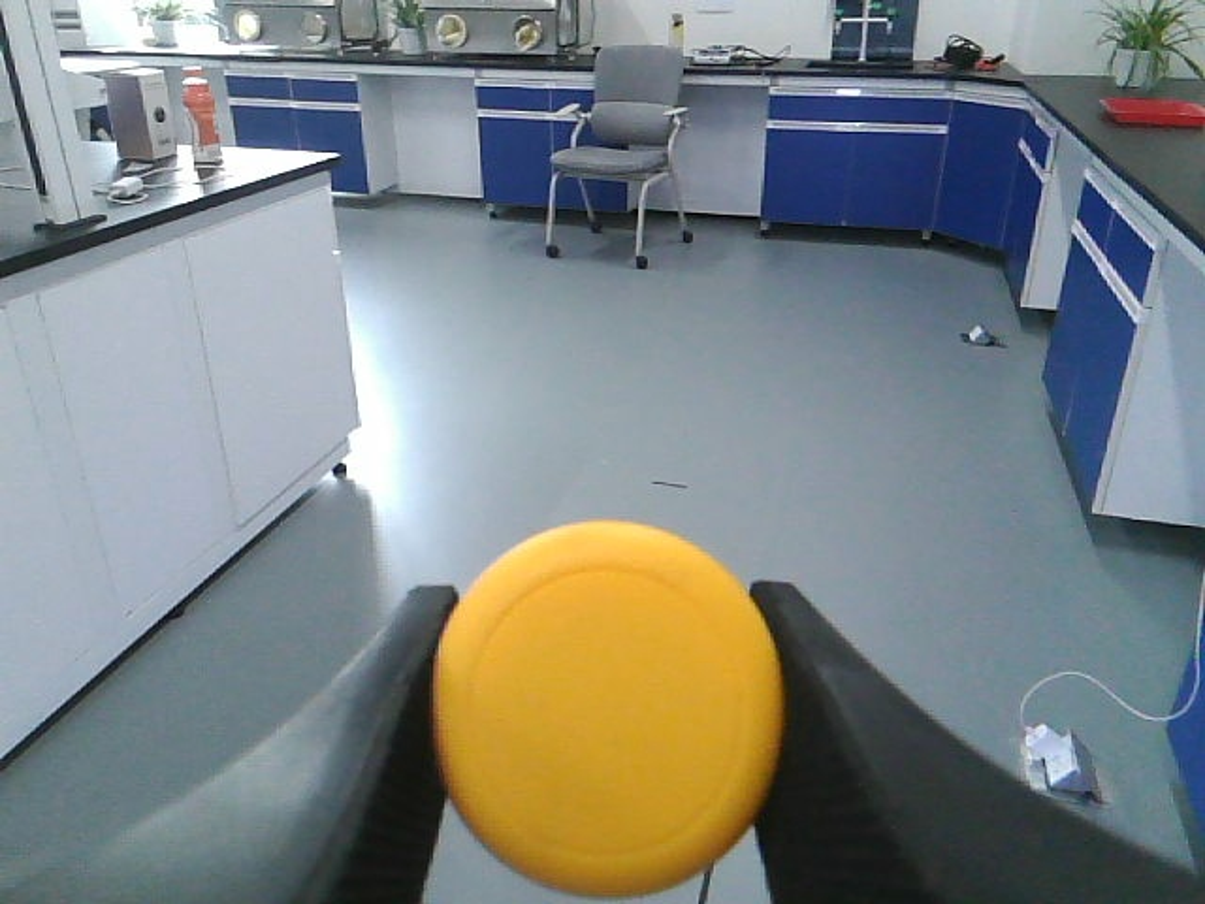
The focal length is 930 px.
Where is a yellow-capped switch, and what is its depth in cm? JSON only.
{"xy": [607, 707], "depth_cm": 9.6}
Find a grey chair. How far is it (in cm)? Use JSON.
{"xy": [626, 132], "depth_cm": 442.9}
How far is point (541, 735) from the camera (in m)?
0.095
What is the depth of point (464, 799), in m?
0.096
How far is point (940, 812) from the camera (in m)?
0.070
